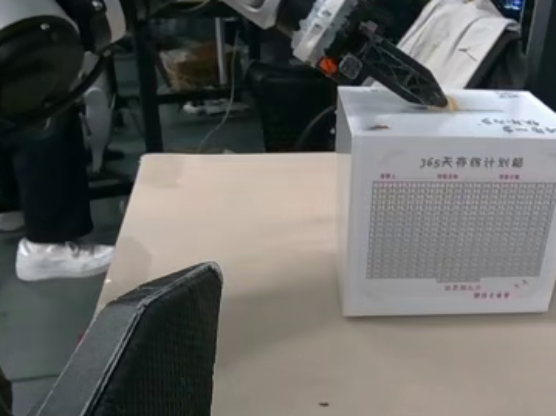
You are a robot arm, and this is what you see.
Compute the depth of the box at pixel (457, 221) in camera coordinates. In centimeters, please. 41.2 cm
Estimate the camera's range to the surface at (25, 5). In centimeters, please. 31.6 cm
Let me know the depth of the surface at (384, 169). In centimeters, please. 40.6 cm
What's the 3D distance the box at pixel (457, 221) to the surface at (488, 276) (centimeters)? 5.0 cm
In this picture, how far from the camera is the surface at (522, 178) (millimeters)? 392 mm
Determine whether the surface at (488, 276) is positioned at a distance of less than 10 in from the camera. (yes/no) No
